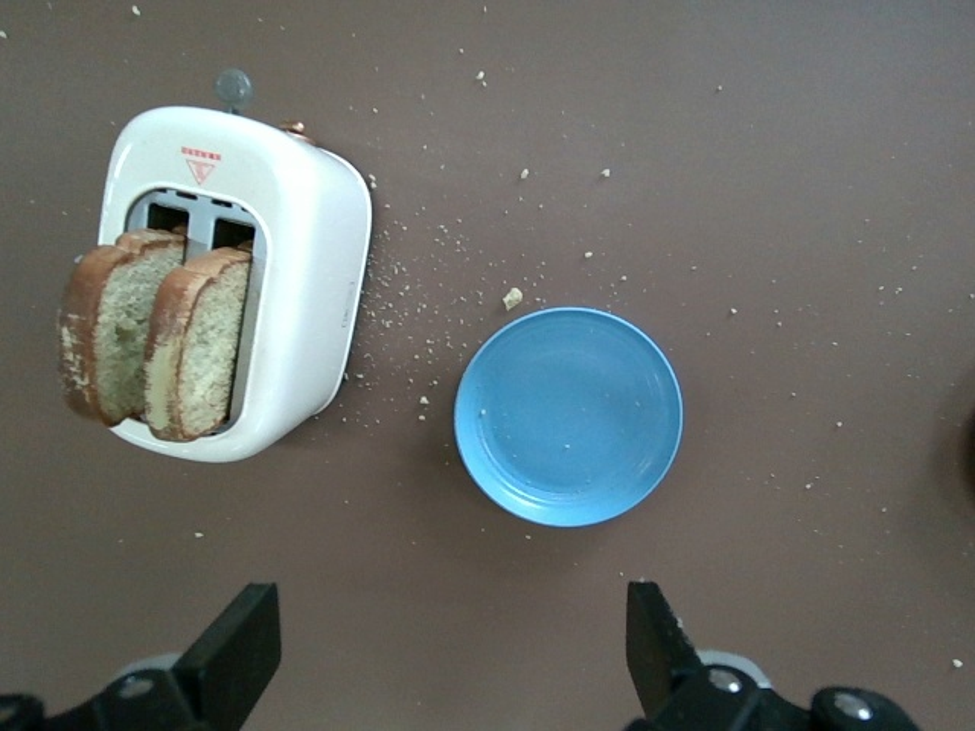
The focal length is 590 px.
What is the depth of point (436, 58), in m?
0.480
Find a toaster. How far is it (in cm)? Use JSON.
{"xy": [235, 178], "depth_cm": 34.7}
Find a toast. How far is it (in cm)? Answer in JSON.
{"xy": [110, 293], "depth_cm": 30.5}
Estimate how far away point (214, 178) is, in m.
0.348
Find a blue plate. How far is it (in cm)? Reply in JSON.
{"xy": [567, 410], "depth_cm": 53.0}
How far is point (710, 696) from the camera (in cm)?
9.9
